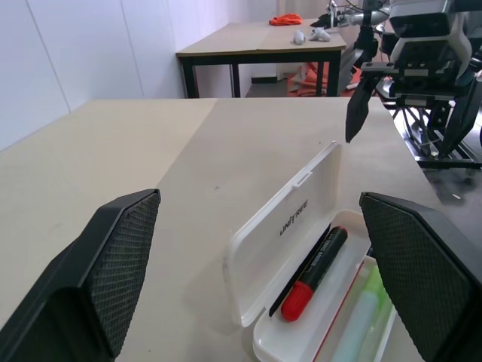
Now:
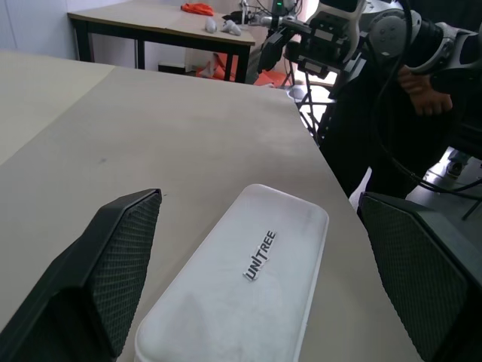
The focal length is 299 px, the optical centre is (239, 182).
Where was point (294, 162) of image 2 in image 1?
[387, 177]
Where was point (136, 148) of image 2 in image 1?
[241, 175]
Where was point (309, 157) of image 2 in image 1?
[404, 170]
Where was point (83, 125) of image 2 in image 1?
[198, 158]
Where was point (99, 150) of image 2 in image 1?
[212, 179]
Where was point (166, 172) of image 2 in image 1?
[266, 196]
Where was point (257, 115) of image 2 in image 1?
hidden
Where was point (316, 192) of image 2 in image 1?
hidden
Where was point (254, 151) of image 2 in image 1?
[346, 168]
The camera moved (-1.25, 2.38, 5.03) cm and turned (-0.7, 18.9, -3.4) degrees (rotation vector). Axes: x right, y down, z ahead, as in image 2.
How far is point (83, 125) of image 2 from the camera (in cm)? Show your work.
In image 1: (198, 158)
Lens distortion: small
Without the rotation = (198, 158) rotated by (0.7, -18.9, 3.4) degrees = (90, 146)
Disparity in y = 146 - 125 = 21 px
Pixels from centre = 146 - 182 = -36 px
Depth = (focal length · move down - pixels from centre · move ahead) / disparity = (299 · 2.38 - (-36) · 5.03) / 21 = (711.62 - (-181.08)) / 21 = 892.7 / 21 = 42.5 cm
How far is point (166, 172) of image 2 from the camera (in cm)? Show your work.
In image 1: (266, 196)
Lens distortion: small
Without the rotation = (266, 196) rotated by (0.7, -18.9, 3.4) degrees = (165, 191)
Disparity in y = 191 - 172 = 19 px
Pixels from centre = 191 - 182 = 9 px
Depth = (focal length · move down - pixels from centre · move ahead) / disparity = (299 · 2.38 - 9 · 5.03) / 19 = (711.62 - 45.27) / 19 = 666.35 / 19 = 35.1 cm
